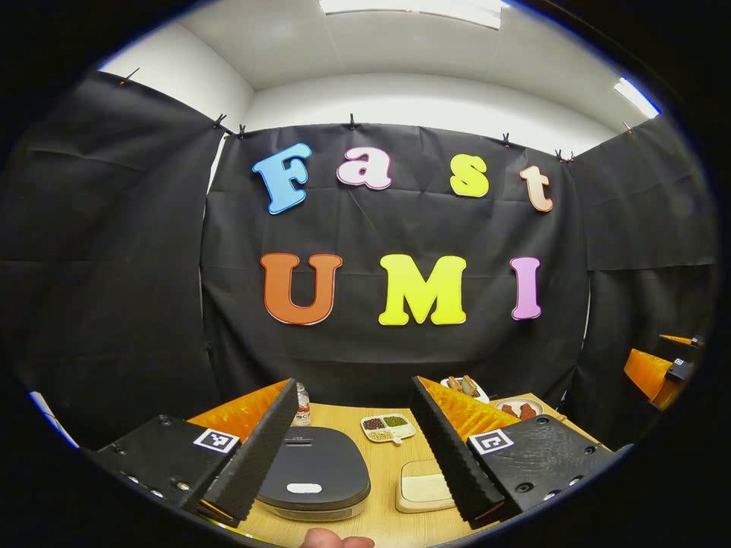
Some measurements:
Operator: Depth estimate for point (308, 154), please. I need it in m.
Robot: 0.885 m
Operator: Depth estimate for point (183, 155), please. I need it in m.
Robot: 0.635 m
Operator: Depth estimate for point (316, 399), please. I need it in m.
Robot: 0.778 m
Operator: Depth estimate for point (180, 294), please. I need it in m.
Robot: 0.703 m
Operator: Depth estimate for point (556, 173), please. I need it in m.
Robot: 0.827 m
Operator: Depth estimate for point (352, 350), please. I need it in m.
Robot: 0.818 m
